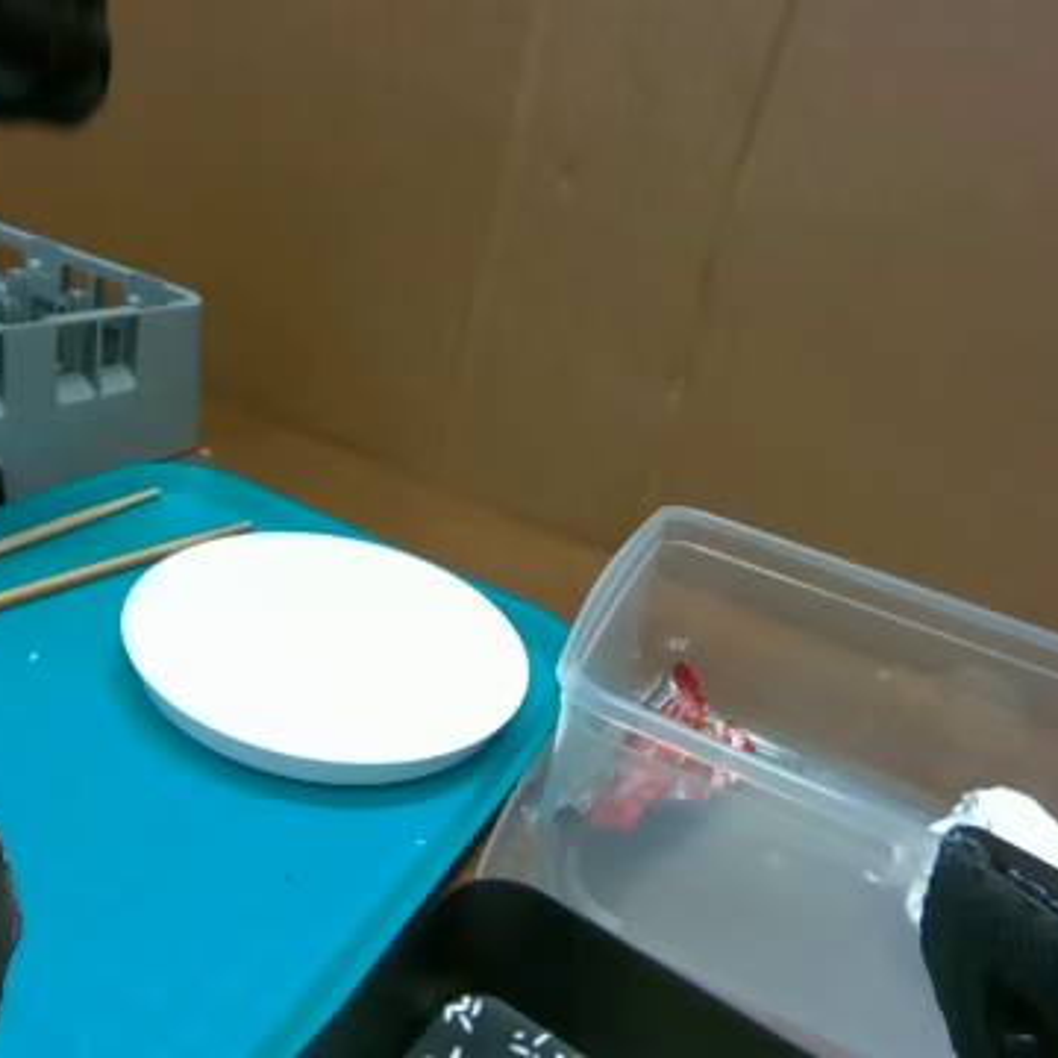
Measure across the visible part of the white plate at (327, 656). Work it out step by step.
Real size ≈ 18.0 cm
Edge pixels: (124, 634), (526, 684)
Size in pixels = √((526 - 124)² + (684 - 634)²) = 405 px
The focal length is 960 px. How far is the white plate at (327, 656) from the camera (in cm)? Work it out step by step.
Depth = focal length · real size / size in pixels = 960 · 18.0 / 405 = 42.7 cm
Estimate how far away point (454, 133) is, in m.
0.612
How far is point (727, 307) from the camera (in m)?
0.573
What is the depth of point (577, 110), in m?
0.575
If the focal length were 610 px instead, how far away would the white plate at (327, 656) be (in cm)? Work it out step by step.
Depth = focal length · real size / size in pixels = 610 · 18.0 / 405 = 27.1 cm
